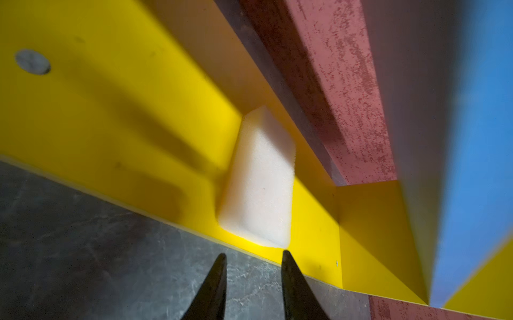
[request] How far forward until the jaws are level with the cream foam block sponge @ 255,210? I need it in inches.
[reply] About 1.7 in along the axis.
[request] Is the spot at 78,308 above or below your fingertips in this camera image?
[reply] In the camera image, the spot at 78,308 is below the fingertips.
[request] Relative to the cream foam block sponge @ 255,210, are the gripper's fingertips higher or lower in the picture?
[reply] In the picture, the gripper's fingertips appear lower than the cream foam block sponge @ 255,210.
